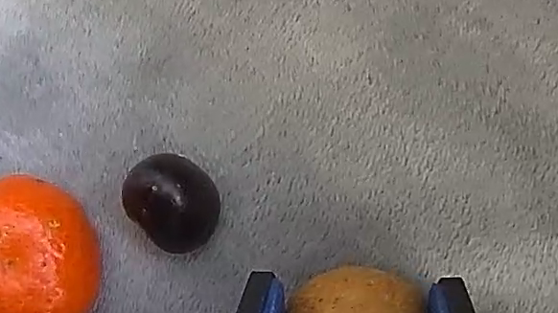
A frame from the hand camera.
If the oval orange near (17, 241) were turned to face the small dark fruit near (172, 198), would it be facing to the left or right in the photo?
A. right
B. left
Answer:
A
Which way should a wrist camera swing, right or left, to re-center its view from the small dark fruit near (172, 198) to the oval orange near (17, 241)?
A. left
B. right
Answer:
A
